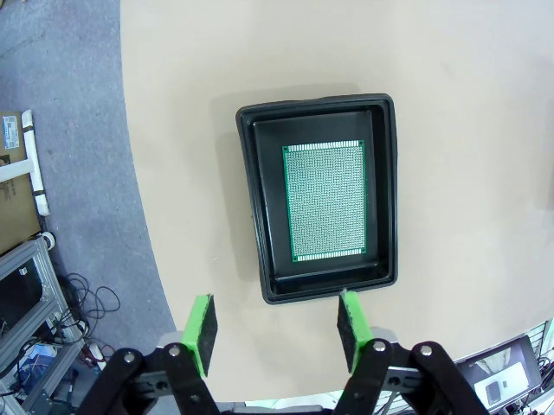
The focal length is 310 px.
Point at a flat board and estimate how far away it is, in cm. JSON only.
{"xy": [326, 201], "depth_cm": 30.3}
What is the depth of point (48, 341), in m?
1.204
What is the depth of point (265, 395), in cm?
38.5
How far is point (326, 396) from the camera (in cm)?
52.9
